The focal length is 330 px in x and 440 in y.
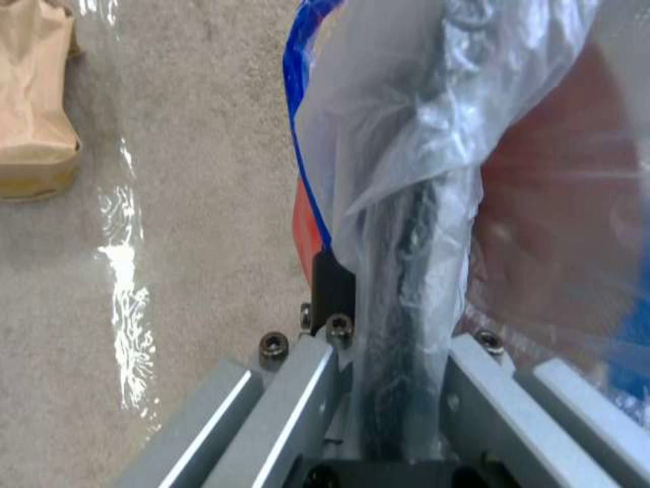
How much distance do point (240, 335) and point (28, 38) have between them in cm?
31.0

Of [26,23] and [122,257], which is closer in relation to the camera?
[26,23]

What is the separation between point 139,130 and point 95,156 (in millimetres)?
53

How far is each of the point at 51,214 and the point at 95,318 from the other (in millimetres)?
98

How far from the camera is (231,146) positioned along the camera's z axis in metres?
0.423

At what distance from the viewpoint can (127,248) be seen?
38.3 cm

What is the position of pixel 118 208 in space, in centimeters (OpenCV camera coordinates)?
(-24.1, -2.9, 38.3)

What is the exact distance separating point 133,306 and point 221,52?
0.259 m

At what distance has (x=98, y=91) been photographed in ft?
1.258

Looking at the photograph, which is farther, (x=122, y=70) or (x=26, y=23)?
(x=122, y=70)

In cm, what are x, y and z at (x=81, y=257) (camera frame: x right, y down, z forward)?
(-27.4, 1.3, 37.0)

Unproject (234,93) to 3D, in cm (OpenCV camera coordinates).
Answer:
(-11.7, -14.5, 42.8)

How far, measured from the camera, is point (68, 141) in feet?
1.020

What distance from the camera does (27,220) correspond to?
1.171 feet

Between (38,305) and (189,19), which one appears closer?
(38,305)

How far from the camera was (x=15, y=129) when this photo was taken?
29.8 cm

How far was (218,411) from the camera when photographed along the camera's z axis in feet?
0.254

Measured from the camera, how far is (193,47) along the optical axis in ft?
1.364

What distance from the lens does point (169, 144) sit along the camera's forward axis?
0.402 metres

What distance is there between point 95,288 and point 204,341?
0.418 ft

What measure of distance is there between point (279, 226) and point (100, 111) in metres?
0.231
